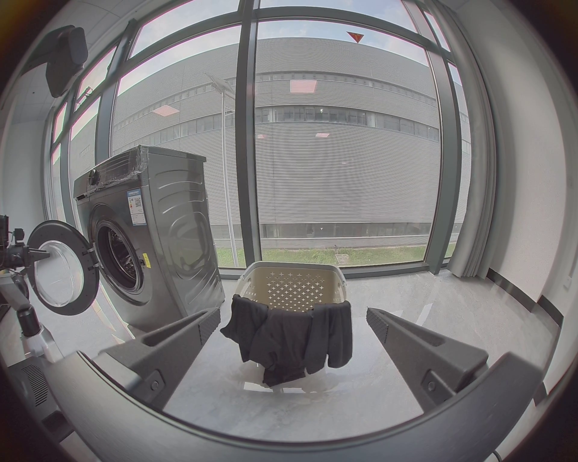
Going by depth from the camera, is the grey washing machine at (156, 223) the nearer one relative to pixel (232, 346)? yes
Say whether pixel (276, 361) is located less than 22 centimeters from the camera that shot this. no
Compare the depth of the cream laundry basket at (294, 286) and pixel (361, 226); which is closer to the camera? cream laundry basket at (294, 286)
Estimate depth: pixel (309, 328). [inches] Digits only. 16.9
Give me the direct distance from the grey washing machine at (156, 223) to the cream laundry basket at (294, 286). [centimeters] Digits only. 60.4
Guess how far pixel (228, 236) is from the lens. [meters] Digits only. 1.076
